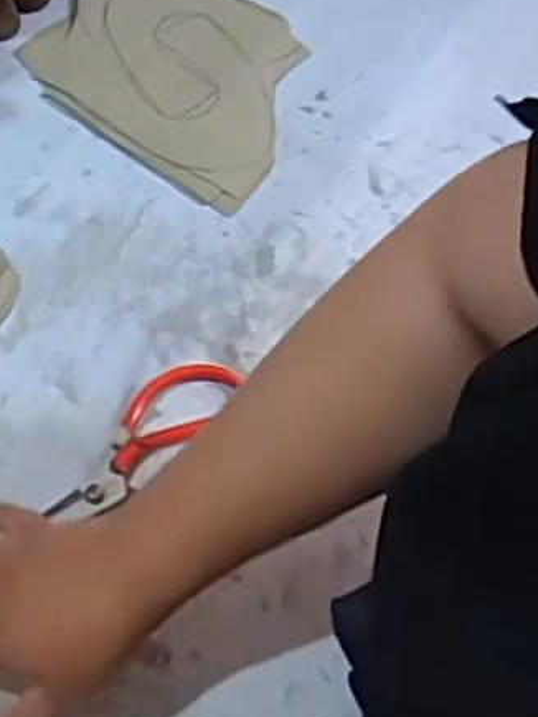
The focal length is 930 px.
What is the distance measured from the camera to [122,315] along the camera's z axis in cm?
70.1

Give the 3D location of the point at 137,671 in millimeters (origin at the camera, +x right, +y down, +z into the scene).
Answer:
(-80, 179, 590)

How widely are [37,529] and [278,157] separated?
0.387 m

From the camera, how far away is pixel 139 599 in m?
0.498

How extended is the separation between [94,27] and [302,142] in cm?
23.1

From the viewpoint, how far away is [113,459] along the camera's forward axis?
0.638 m

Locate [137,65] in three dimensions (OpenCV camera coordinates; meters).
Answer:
(-0.116, -0.262, 0.800)

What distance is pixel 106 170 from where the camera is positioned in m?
0.759

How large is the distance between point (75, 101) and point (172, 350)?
0.252 m

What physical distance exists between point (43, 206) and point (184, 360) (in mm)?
176

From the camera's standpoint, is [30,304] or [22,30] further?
[22,30]

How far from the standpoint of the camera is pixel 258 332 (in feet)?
2.322

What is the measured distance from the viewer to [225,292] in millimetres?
718

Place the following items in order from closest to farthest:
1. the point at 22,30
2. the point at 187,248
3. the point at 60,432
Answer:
the point at 60,432, the point at 187,248, the point at 22,30

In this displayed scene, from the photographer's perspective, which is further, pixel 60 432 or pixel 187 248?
pixel 187 248

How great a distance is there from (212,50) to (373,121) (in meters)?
0.159

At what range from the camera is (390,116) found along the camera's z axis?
83.0cm

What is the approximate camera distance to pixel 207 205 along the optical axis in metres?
0.755

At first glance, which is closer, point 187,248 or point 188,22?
point 187,248

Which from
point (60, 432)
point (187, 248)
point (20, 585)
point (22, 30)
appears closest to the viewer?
point (20, 585)

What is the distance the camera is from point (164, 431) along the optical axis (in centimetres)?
65.8

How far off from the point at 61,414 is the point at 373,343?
27.9cm

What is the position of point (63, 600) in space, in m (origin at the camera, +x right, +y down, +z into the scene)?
(-0.108, 0.122, 0.506)
